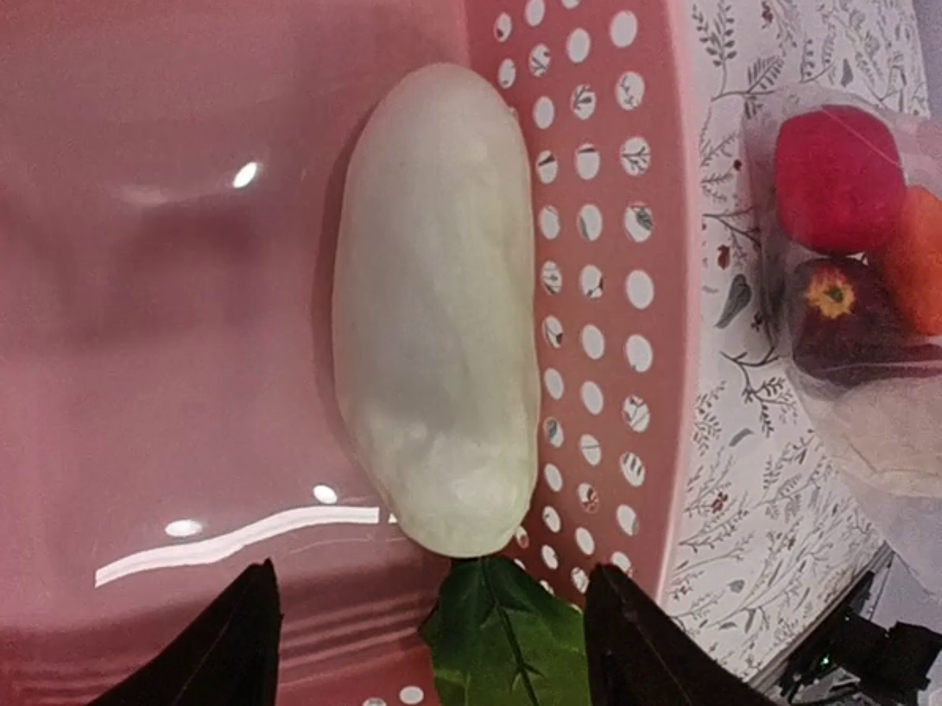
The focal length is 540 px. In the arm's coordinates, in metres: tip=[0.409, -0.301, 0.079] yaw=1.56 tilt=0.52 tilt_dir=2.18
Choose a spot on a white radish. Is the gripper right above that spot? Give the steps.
White radish: pixel (437, 311)
Going straight down, the gripper lands at: (330, 455)
Error right in the image ≈ 0.013 m
Error up in the image ≈ 0.050 m
Image right, in the arm's axes = (cos(yaw), sin(yaw)) = (cos(1.56), sin(1.56)) = (0.011, 1.000)
Image up, in the arm's axes = (-sin(yaw), cos(yaw)) = (-1.000, 0.011)
Move = error right × image right + error up × image up = 0.013 × (0.011, 1.000) + 0.050 × (-1.000, 0.011) = (-0.050, 0.014) m
New position = tip + move = (0.409, -0.301) + (-0.050, 0.014) = (0.359, -0.287) m
Length of the move = √((-0.050)² + 0.014²) = 0.052 m
Lined up (within 0.02 m)? 0.052 ≥ 0.02, so no
